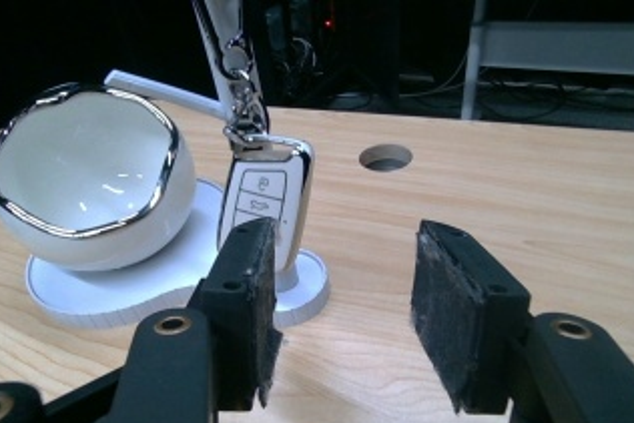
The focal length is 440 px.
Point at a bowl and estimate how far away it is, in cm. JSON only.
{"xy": [89, 175], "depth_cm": 34.0}
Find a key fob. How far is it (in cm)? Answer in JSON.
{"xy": [263, 207], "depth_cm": 19.8}
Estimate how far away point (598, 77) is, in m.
1.717
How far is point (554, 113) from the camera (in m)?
1.702
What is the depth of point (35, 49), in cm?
112.0
